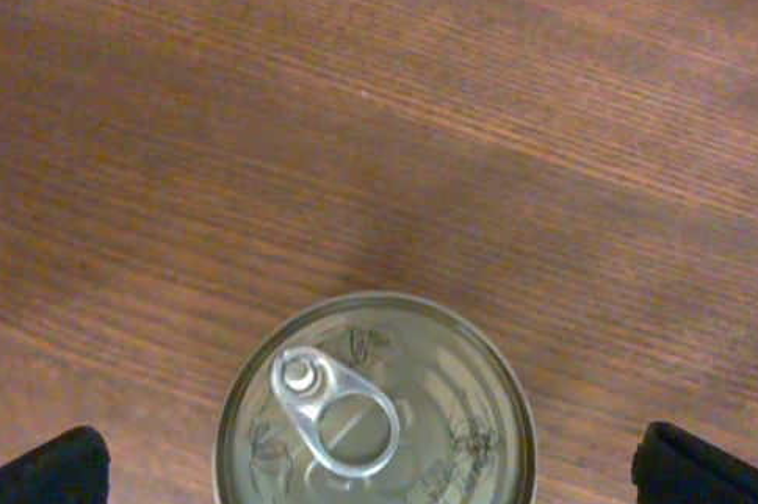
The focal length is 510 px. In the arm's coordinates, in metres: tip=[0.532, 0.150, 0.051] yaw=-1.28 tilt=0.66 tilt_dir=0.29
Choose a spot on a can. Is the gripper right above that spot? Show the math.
Can: at (375, 451)
Where the gripper would land: (383, 438)
Gap right in the picture ≈ -0.002 m
Gap up in the picture ≈ -0.003 m
Picture right, in the arm's axes = (cos(yaw), sin(yaw)) = (cos(-1.28), sin(-1.28)) = (0.287, -0.958)
Picture up, in the arm's axes = (-sin(yaw), cos(yaw)) = (0.958, 0.287)
Move = gap right × picture right + gap up × picture up = -0.002 × (0.287, -0.958) + (-0.003) × (0.958, 0.287) = (-0.003, 0.001) m
New position = tip + move = (0.532, 0.150) + (-0.003, 0.001) = (0.529, 0.151) m
Length of the move = √((-0.003)² + 0.001²) = 0.003 m
Lined up (within 0.02 m)? 0.003 < 0.02, so yes
